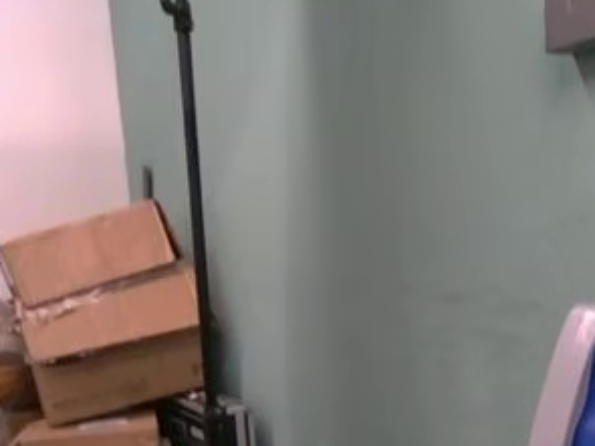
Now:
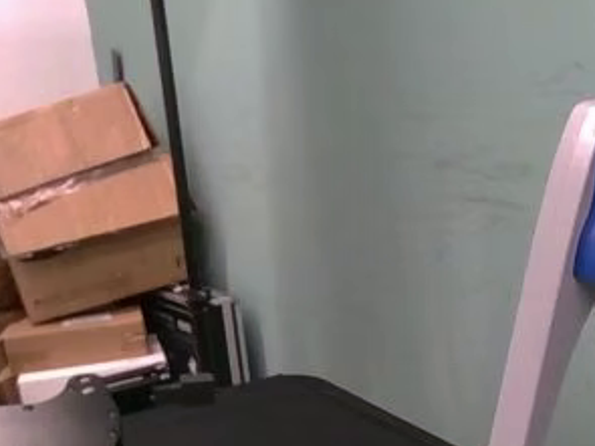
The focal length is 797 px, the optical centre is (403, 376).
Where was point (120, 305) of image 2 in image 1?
[135, 410]
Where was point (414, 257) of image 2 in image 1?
[424, 381]
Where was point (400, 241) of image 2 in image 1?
[411, 365]
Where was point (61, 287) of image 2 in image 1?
[80, 392]
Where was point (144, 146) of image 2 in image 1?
[168, 259]
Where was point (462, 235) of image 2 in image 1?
[472, 364]
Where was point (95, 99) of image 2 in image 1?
[125, 215]
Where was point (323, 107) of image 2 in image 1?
[342, 235]
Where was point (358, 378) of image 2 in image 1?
out of view
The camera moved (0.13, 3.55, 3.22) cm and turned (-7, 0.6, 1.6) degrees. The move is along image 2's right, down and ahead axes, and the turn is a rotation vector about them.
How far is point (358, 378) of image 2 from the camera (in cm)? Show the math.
In image 1: out of view, so can't triangulate
Depth by eye ≈ 140.3 cm
